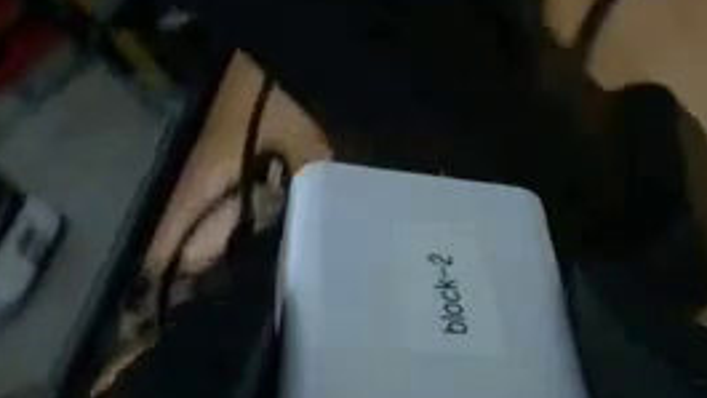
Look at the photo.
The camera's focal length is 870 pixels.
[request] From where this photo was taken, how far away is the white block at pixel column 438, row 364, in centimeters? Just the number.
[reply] 9.1
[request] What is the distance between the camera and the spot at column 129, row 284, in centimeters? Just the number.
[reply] 53.4
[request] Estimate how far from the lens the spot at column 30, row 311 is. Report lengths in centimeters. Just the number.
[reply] 315.7
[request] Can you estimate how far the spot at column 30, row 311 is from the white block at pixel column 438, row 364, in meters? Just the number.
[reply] 3.314
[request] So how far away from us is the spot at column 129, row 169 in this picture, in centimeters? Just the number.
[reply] 338.8
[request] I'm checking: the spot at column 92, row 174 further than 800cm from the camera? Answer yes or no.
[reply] No.
